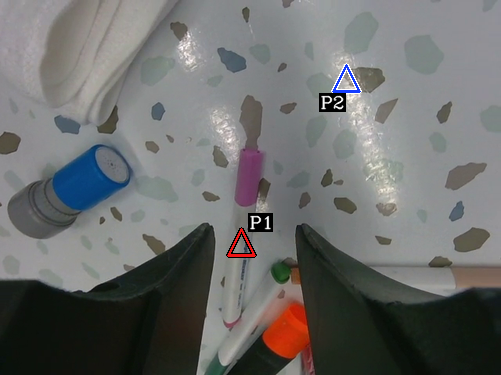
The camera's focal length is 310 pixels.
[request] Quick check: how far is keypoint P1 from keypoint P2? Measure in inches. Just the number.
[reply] 4.2
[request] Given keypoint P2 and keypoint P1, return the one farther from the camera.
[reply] keypoint P1
